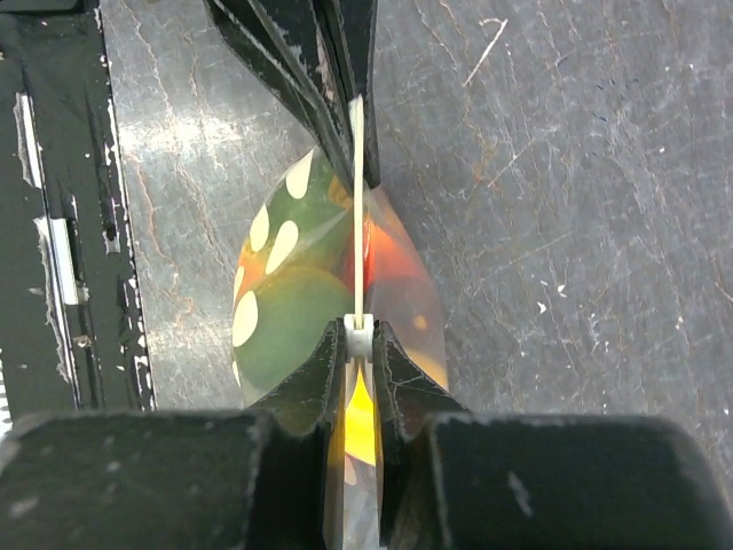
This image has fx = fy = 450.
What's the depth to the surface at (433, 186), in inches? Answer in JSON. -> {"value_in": 15.3}
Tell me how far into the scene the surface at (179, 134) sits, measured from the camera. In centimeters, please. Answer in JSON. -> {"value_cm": 36.1}
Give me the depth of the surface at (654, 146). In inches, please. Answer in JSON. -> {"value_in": 16.0}
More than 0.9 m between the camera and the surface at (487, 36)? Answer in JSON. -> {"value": false}
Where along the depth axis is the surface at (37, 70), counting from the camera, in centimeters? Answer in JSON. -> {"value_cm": 34.3}
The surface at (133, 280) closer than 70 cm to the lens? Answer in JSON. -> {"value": true}
